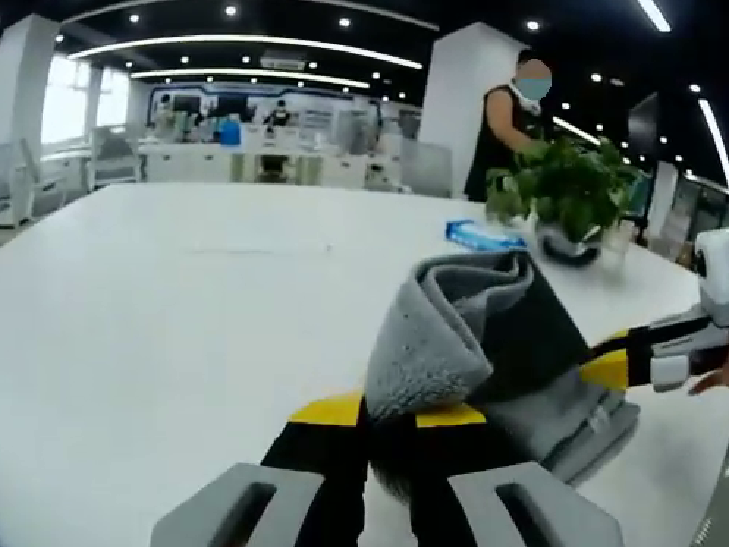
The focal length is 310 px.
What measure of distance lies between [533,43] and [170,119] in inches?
227.29

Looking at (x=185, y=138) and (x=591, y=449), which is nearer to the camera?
(x=591, y=449)

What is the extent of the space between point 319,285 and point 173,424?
248 millimetres

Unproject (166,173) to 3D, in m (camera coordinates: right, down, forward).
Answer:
(-1.647, -0.797, 2.093)

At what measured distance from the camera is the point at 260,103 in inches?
192.53

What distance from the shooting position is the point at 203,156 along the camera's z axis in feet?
7.175

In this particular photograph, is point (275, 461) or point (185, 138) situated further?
point (185, 138)

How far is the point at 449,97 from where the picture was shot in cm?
327.2

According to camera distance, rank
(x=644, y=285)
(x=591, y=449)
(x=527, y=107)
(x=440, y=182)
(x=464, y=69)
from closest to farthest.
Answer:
(x=591, y=449) → (x=644, y=285) → (x=527, y=107) → (x=440, y=182) → (x=464, y=69)

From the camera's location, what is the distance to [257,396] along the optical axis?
20.4cm

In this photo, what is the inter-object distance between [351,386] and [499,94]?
5.643ft

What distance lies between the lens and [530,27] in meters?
2.437

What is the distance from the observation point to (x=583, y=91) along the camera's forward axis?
342.6cm

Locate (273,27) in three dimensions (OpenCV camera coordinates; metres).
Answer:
(-1.442, -3.690, 3.460)

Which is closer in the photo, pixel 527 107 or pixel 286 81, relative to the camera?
pixel 527 107

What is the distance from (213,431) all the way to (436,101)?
422.7cm

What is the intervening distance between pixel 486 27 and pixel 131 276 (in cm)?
408.6

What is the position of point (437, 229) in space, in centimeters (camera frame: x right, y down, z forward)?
(17.4, -10.5, 72.2)

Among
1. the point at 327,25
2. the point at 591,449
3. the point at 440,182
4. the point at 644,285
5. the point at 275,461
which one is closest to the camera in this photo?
the point at 275,461

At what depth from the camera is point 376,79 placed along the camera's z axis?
5.118m

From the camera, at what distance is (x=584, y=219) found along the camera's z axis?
504mm

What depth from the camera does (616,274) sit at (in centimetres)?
62.7

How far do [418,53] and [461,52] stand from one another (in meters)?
1.480
